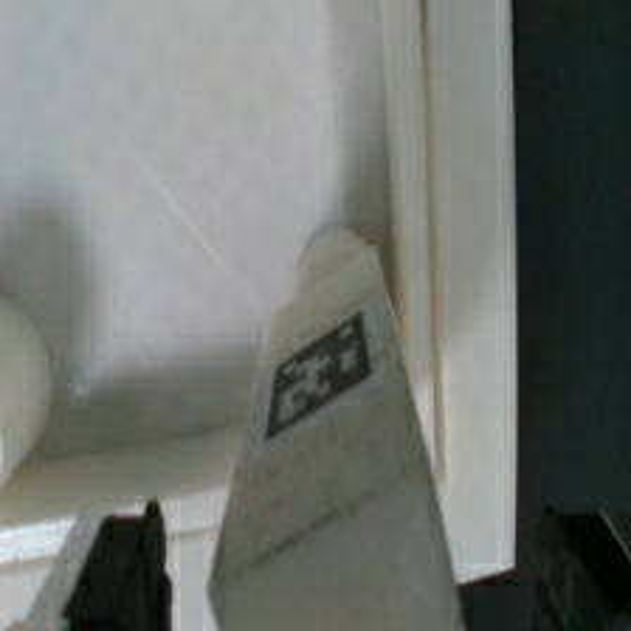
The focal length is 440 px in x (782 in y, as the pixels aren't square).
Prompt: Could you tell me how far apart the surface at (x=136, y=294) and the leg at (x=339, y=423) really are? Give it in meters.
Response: 0.097 meters

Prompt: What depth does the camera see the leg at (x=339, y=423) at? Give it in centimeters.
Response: 7.2 centimeters

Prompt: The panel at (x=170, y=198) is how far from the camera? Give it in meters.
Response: 0.140 meters

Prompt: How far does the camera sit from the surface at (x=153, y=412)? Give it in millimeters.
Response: 151 millimeters

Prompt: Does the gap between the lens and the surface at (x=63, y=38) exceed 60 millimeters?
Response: Yes

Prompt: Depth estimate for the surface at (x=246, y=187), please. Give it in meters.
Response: 0.140 meters

